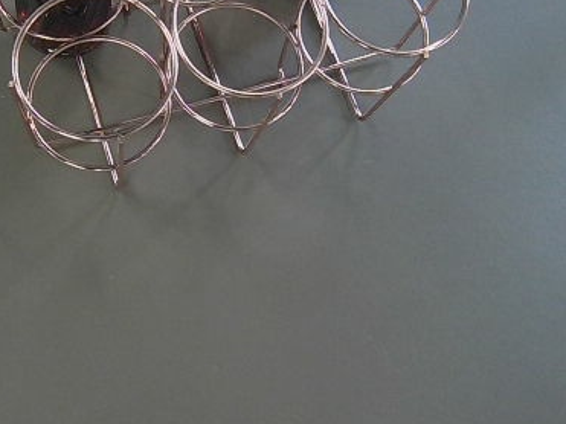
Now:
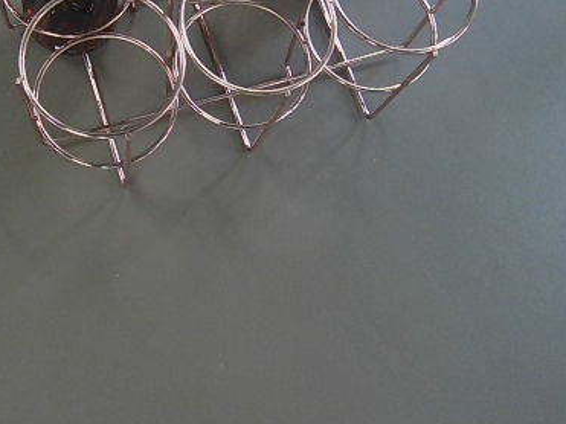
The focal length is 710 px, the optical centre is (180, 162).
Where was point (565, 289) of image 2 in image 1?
[556, 288]
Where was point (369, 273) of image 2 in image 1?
[362, 274]
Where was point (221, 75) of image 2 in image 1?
[214, 77]
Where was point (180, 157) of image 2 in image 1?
[173, 159]
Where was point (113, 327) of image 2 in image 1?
[107, 328]
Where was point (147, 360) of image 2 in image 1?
[140, 361]
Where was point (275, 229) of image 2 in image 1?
[268, 230]
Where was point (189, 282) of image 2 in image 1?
[183, 284]
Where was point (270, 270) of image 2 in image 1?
[263, 271]
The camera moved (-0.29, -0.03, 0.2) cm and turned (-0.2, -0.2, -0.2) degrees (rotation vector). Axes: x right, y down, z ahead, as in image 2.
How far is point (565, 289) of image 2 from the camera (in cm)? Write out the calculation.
In image 1: (556, 288)
Lens distortion: small
Without the rotation = (556, 288) rotated by (0.2, 0.2, 0.2) degrees = (559, 287)
Parallax in x = 559 − 565 = -6 px, too small to triangulate
Estimated depth ≈ 45.1 cm
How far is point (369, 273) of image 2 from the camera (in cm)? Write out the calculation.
In image 1: (362, 274)
Lens distortion: small
Without the rotation = (362, 274) rotated by (0.2, 0.2, 0.2) degrees = (364, 272)
Parallax in x = 364 − 369 = -5 px, too small to triangulate
Estimated depth ≈ 44.5 cm
